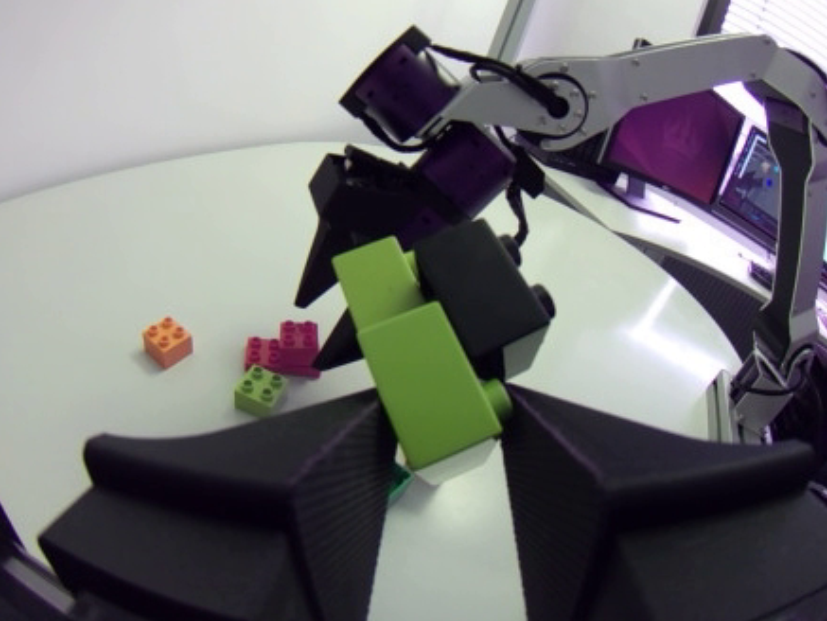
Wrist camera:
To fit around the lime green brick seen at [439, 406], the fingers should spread 2.0 centimetres.
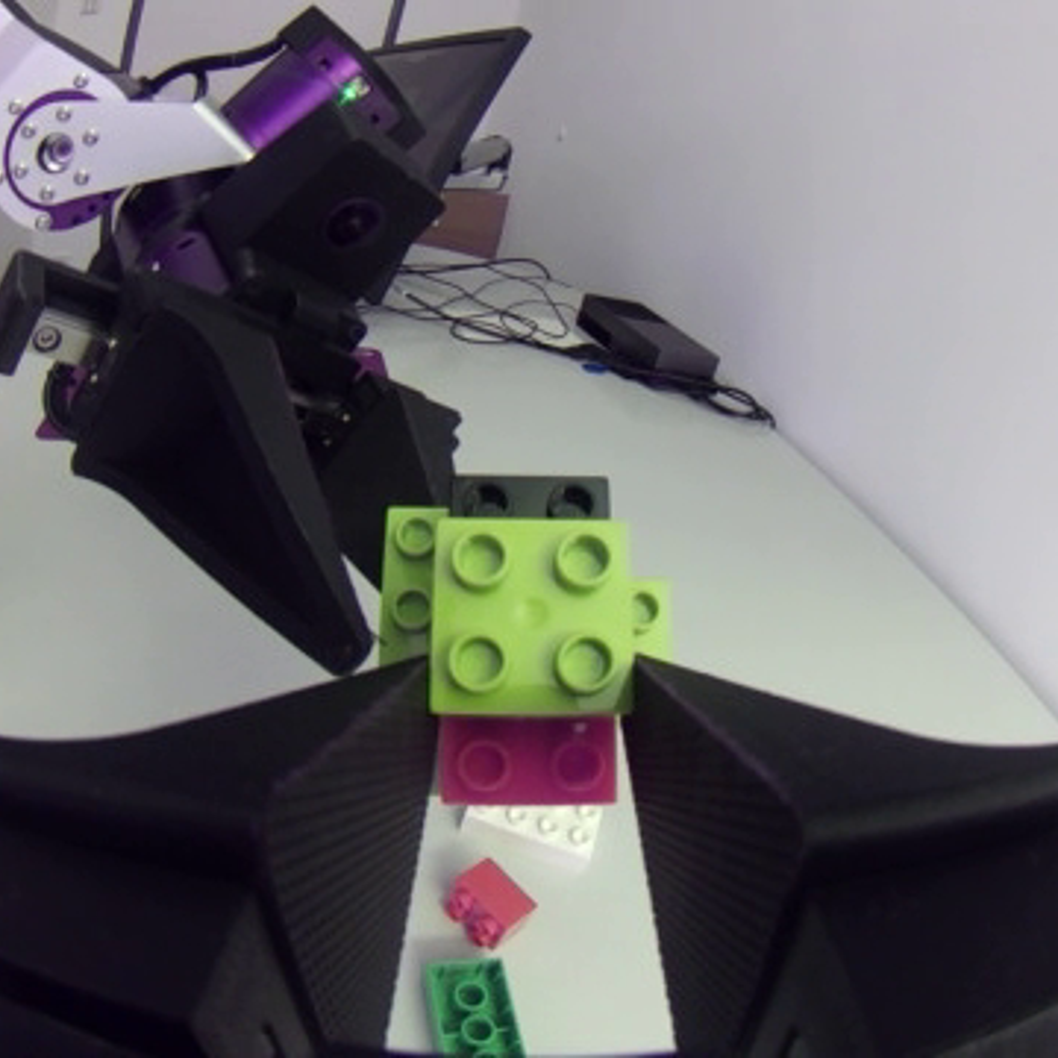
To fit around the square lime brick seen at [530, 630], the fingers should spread 3.2 centimetres.
